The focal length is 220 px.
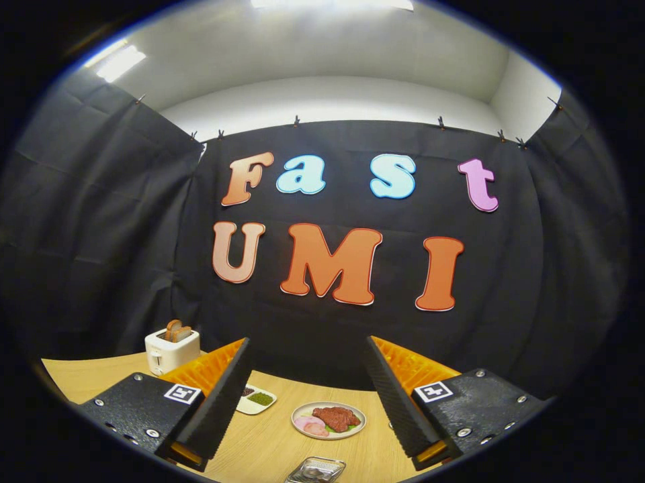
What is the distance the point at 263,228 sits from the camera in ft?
2.919

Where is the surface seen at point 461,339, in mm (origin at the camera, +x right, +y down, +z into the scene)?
(513, 397, 608)

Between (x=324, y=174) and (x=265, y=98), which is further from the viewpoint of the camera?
(x=265, y=98)

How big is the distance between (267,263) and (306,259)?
6.73 inches

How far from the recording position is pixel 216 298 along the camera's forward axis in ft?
2.988

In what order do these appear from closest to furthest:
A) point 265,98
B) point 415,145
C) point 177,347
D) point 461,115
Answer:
point 177,347 → point 415,145 → point 461,115 → point 265,98

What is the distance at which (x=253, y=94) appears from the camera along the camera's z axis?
1.428 m

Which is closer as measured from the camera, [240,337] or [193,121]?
[240,337]

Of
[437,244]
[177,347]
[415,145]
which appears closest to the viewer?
[177,347]

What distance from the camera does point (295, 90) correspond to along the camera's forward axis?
137.1 centimetres

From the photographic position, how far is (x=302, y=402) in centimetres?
48.8

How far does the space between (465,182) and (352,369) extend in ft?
3.062

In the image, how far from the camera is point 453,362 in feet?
1.947

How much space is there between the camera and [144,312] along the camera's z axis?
2.636 feet

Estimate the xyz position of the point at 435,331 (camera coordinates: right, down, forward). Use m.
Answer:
(0.402, 0.355, 0.643)

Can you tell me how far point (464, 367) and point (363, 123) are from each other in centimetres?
128.6

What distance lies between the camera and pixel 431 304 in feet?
2.184

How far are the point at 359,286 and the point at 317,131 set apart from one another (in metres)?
0.836

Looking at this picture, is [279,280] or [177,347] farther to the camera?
[279,280]

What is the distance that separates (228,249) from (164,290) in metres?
0.481

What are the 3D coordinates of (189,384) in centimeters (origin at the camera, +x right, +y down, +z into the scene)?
(-6.3, 7.8, 6.8)

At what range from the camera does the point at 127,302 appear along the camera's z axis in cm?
75.8

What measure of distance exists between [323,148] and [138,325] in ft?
4.526
